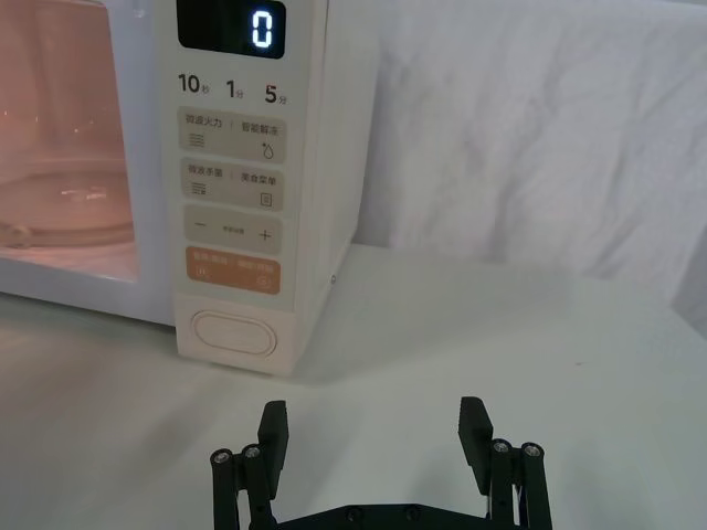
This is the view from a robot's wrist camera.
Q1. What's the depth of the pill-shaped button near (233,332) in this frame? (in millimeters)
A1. 279

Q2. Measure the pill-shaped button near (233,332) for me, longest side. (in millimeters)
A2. 56

